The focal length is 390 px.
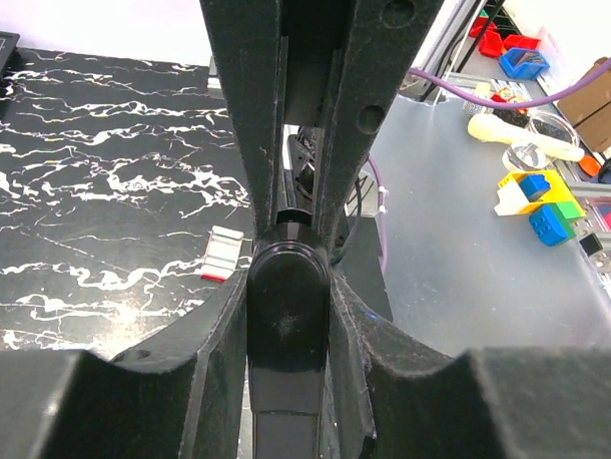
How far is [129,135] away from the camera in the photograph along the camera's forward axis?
0.553 m

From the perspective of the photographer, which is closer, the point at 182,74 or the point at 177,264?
the point at 177,264

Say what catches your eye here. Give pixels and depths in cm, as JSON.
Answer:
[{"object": "stapler", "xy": [288, 311], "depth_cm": 12.6}]

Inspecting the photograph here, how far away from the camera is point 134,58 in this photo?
637mm

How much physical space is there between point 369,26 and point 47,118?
58.1 cm

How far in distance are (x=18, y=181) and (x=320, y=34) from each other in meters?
0.503

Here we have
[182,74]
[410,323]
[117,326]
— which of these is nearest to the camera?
[117,326]

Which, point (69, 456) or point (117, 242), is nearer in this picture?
point (69, 456)

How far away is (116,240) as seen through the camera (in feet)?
1.529

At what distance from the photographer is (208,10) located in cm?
10.1

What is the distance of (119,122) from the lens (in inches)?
22.06

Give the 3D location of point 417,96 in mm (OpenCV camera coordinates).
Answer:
(217, -259, 772)

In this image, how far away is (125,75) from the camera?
61.2cm

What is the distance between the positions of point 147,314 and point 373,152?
1.416 ft

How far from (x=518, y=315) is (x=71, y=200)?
0.621m

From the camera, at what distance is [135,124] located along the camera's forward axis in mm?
566

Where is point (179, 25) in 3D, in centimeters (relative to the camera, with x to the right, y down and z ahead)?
(-20.1, -32.6, 61.9)

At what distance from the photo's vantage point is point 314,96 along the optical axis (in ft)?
0.489
